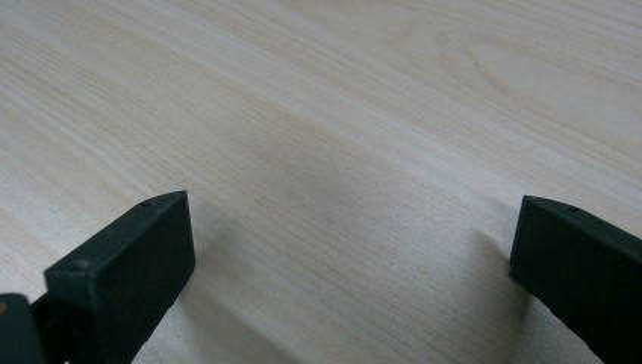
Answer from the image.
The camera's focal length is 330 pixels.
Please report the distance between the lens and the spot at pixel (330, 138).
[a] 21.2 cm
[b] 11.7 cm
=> b
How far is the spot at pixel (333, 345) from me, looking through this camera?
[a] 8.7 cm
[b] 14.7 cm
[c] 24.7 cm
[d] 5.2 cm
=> a
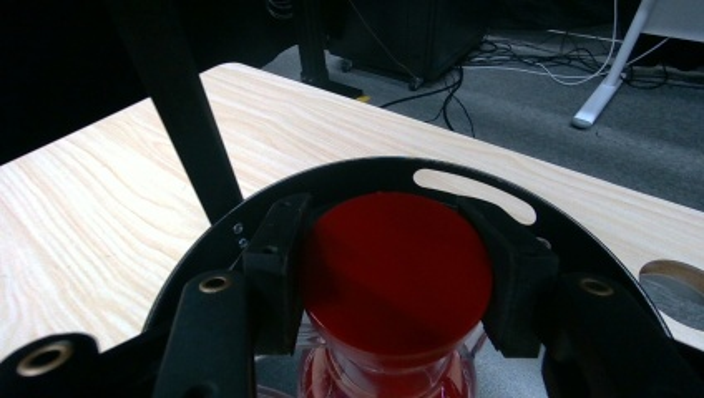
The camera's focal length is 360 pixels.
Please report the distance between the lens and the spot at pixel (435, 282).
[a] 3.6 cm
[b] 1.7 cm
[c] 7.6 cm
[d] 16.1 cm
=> c
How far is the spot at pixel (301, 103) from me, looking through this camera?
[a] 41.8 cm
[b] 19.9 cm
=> a
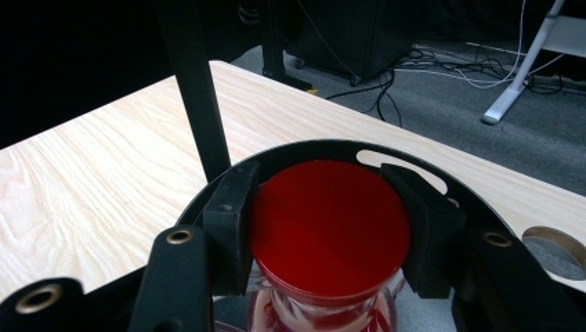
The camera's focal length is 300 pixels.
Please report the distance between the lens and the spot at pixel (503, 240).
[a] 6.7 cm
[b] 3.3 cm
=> a
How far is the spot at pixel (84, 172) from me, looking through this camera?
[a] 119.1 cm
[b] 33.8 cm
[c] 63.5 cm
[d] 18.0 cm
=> b
